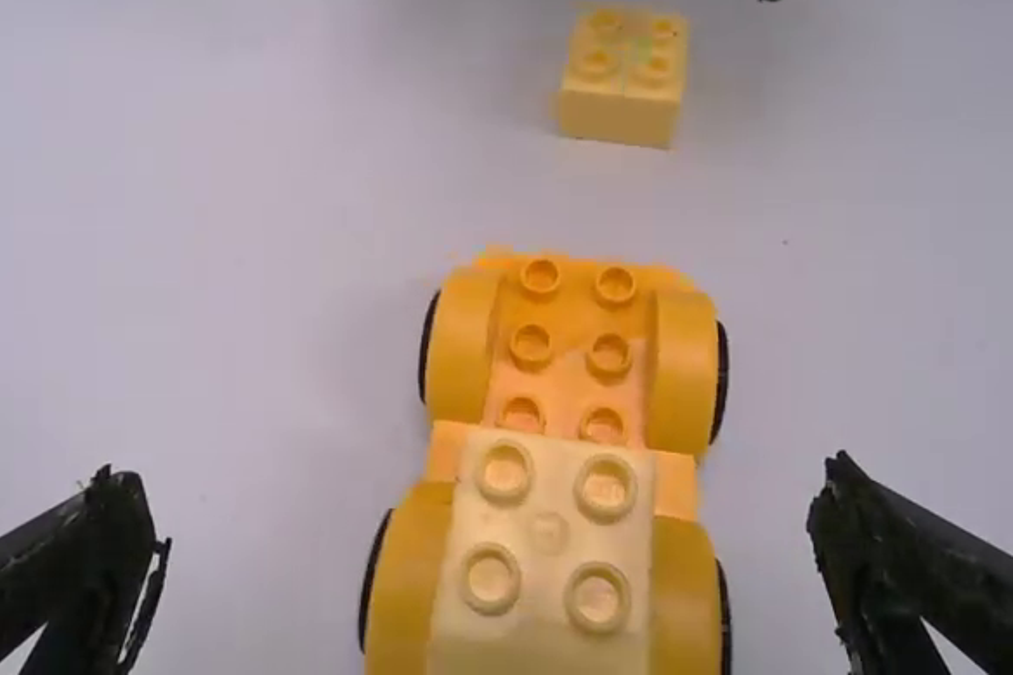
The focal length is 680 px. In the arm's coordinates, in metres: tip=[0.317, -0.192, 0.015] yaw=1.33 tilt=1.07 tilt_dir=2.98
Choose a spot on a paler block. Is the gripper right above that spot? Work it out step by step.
Paler block: pixel (550, 606)
Where the gripper would land: (488, 535)
Gap right in the image ≈ 0.009 m
Gap up in the image ≈ -0.010 m
Image right, in the arm's axes = (cos(yaw), sin(yaw)) = (cos(1.33), sin(1.33)) = (0.238, 0.971)
Image up, in the arm's axes = (-sin(yaw), cos(yaw)) = (-0.971, 0.238)
Move = gap right * image right + gap up * image up = 0.009 * (0.238, 0.971) + (-0.010) * (-0.971, 0.238) = (0.012, 0.006) m
New position = tip + move = (0.317, -0.192) + (0.012, 0.006) = (0.329, -0.186) m
Distance to move = sqrt(0.012^2 + 0.006^2) = 0.013 m
Lined up (within 0.02 m)? 0.013 < 0.02, so yes
